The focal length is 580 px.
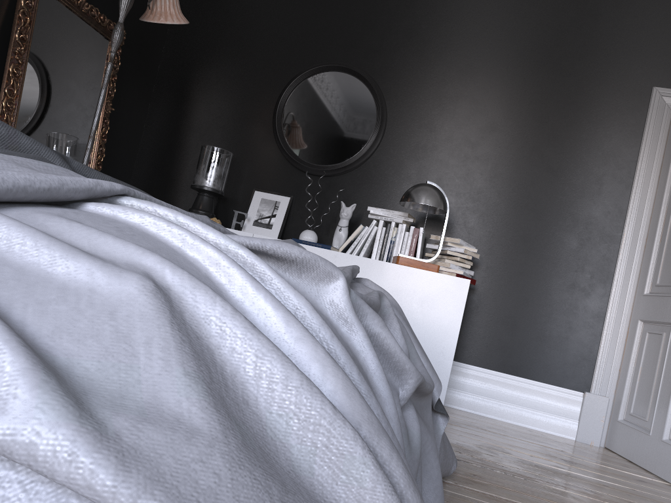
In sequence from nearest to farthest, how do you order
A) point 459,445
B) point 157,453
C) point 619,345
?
point 157,453 → point 459,445 → point 619,345

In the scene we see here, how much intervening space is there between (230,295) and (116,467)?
1.19 feet

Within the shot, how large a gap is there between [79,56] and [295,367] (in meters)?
4.05

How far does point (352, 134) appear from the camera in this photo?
4522 mm

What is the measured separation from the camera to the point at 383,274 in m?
3.73

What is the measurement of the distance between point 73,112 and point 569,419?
401 centimetres

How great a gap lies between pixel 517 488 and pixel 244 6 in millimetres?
4228

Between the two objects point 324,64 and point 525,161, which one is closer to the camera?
point 525,161

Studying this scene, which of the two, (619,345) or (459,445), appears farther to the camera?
(619,345)

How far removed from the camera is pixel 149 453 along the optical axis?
0.47 m

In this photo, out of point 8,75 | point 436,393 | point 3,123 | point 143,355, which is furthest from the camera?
point 8,75

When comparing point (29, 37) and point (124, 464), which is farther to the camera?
point (29, 37)

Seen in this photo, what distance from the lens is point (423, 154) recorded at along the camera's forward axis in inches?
174

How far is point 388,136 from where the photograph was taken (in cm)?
449

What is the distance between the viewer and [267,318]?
2.52 feet

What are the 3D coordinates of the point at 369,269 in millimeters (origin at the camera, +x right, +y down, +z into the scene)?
(218, 41, 3757)

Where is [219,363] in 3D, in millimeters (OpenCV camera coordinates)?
(-126, 109, 628)

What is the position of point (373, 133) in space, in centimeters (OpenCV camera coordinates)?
(30, -100, 447)

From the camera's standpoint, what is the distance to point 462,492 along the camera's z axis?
2175 mm

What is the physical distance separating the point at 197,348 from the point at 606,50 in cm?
447

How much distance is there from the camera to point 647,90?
4.12 metres

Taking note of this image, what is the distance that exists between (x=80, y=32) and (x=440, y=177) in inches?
107

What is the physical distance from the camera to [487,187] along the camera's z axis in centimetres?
429
